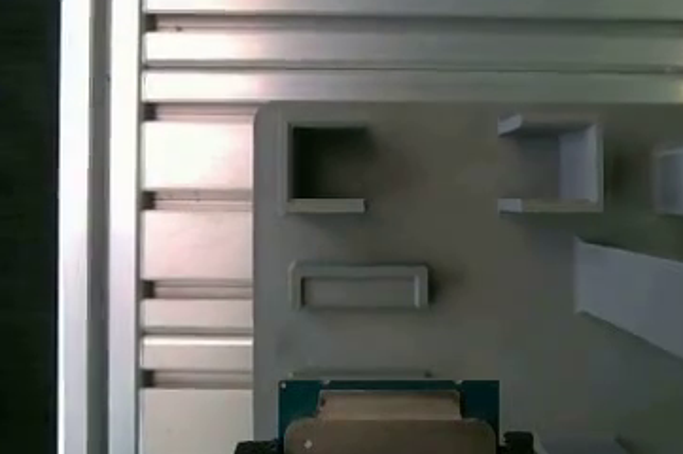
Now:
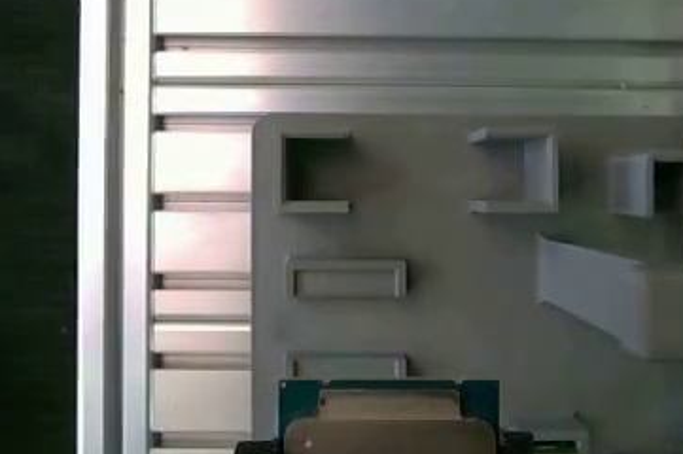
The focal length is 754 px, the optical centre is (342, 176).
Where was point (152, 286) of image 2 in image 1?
[141, 295]
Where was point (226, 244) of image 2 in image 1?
[224, 248]
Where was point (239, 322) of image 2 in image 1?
[239, 335]
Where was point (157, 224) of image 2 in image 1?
[148, 225]
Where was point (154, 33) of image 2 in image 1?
[144, 11]
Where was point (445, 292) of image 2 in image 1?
[471, 301]
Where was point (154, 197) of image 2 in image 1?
[144, 195]
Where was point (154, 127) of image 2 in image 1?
[144, 117]
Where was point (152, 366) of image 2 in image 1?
[142, 384]
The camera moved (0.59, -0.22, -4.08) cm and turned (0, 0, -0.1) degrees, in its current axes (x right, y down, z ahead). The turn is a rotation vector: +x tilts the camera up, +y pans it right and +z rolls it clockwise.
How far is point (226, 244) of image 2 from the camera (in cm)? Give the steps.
Same point in image 1: (224, 248)
Lens distortion: small
Without the rotation = (224, 248) rotated by (0, 0, 0.1) degrees = (224, 248)
Parallax in y = 248 - 244 = 4 px, too small to triangulate
Depth by eye ≈ 37.8 cm
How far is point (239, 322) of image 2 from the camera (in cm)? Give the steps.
Same point in image 1: (239, 335)
Lens distortion: small
Without the rotation = (239, 335) rotated by (0, 0, 0.1) degrees = (239, 335)
Parallax in y = 335 - 322 = 13 px
Pixels from centre = 335 - 176 = 159 px
Depth = (focal length × move down - pixels from centre × move ahead) / parallax = (754 × (-0.22) - 159 × (-4.08)) / 13 = (-165.88 - (-648.72)) / 13 = 482.84 / 13 = 37.1 cm
